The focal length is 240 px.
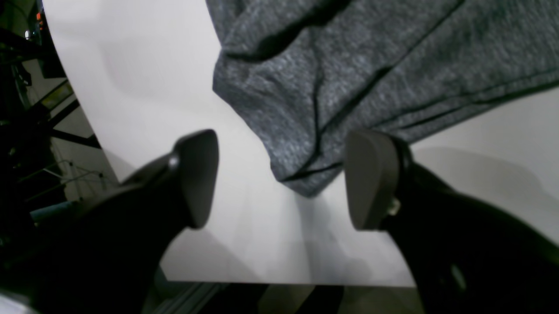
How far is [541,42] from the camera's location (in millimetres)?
97

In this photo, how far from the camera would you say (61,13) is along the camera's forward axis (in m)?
0.278

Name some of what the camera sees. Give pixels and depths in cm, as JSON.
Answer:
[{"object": "t-shirt", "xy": [349, 78], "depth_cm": 14.2}]

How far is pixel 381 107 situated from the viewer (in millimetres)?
138

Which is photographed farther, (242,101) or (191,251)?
(191,251)

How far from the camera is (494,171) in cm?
12.0

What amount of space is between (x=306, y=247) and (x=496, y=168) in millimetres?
138

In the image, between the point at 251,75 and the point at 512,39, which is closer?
the point at 512,39

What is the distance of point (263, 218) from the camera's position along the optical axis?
0.711ft

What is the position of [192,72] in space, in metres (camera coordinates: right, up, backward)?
(-0.081, 0.077, -0.209)

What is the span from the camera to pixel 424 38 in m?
0.118

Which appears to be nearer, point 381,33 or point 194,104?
point 381,33

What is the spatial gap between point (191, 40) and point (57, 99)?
46.2 cm

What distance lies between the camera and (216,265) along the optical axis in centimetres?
27.9

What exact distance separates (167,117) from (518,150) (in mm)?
270

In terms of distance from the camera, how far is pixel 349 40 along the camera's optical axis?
13.6 cm

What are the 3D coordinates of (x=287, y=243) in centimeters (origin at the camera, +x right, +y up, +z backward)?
(0.3, -7.4, -20.9)

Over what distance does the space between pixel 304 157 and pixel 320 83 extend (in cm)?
5.2
